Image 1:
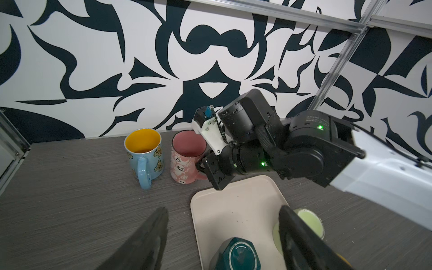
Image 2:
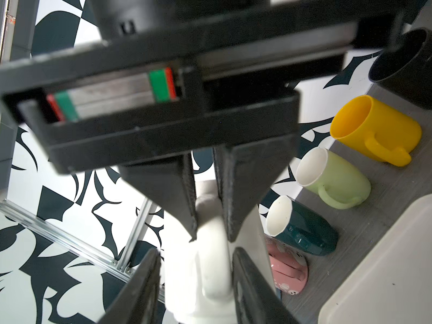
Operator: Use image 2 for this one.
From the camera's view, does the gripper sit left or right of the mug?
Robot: left
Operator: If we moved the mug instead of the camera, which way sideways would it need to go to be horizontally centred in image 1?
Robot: right
